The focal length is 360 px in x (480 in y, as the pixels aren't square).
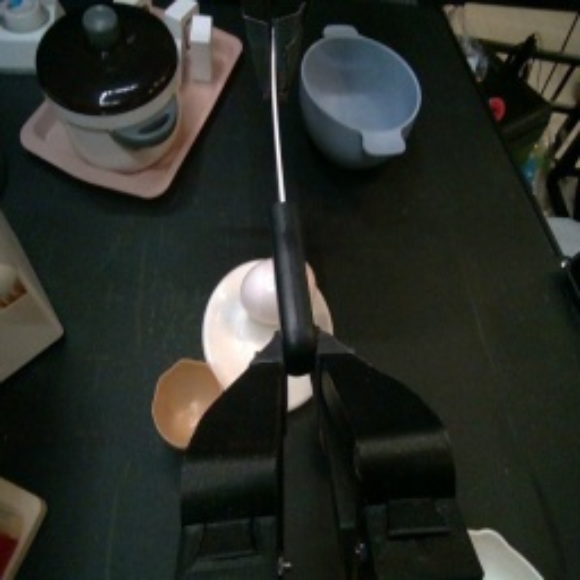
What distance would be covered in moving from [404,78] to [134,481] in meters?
0.359

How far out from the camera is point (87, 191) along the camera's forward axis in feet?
1.014

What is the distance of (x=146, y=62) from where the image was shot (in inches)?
10.99

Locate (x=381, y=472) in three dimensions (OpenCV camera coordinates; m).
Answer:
(0.018, 0.027, 0.072)

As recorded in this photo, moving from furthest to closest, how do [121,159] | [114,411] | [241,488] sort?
[121,159] → [114,411] → [241,488]

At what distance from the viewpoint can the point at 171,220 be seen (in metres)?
0.305

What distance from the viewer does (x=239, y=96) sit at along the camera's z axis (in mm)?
391

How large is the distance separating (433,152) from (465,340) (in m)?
0.179

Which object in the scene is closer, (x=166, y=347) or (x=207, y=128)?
(x=166, y=347)

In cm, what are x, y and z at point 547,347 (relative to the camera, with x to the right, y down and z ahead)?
(21.5, 3.5, 29.6)

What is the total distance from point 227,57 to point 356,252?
0.242 m

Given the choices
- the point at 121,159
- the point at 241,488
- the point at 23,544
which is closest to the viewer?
the point at 241,488

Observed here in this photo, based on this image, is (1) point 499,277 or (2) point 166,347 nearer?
(2) point 166,347

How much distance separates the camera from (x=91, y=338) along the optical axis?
0.252 meters

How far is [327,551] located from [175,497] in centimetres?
9.5

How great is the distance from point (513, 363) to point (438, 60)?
1.137 feet

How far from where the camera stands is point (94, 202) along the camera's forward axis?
304 mm

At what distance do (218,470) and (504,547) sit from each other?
198 millimetres

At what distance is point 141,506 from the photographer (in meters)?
0.211

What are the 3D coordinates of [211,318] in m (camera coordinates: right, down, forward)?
(-0.058, 0.014, 0.260)

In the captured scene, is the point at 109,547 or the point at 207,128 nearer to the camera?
the point at 109,547

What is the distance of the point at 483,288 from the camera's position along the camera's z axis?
315 millimetres

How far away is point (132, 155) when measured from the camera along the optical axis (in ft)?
0.995
